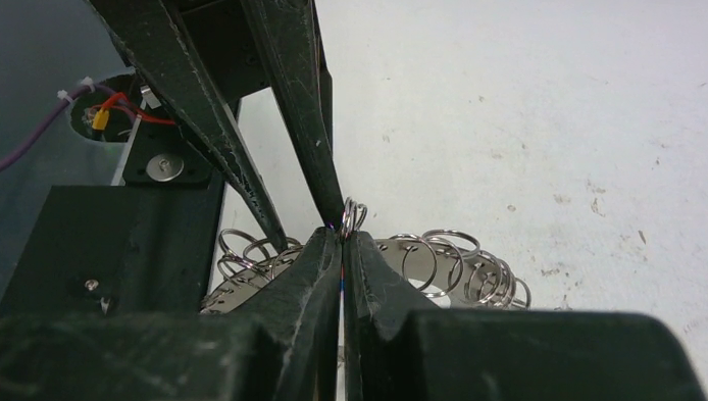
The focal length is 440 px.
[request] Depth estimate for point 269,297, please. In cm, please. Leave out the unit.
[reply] 8.9
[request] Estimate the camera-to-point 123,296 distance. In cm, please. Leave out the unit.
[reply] 30.6
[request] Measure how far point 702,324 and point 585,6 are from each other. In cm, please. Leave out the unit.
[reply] 43.9
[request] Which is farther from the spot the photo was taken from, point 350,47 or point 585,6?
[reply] point 585,6
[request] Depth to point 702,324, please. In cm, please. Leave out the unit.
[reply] 32.9
